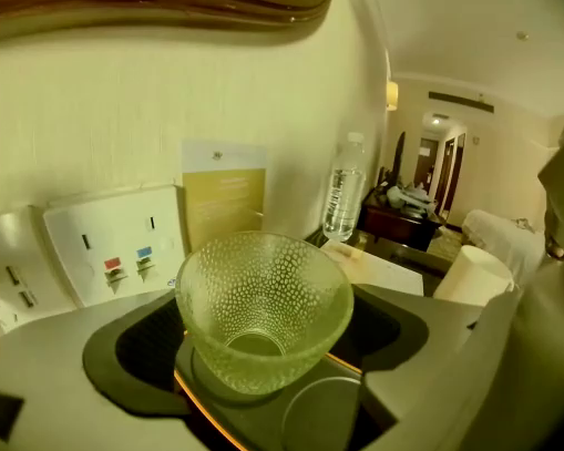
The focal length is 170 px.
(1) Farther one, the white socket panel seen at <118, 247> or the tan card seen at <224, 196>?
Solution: The tan card
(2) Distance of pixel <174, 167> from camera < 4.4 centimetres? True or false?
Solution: False
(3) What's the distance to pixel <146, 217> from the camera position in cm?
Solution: About 8.9 centimetres
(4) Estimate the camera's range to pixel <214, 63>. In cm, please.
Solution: About 8.7 centimetres
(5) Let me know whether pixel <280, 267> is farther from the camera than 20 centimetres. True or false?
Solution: False
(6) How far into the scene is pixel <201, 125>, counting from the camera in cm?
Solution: About 10.2 centimetres
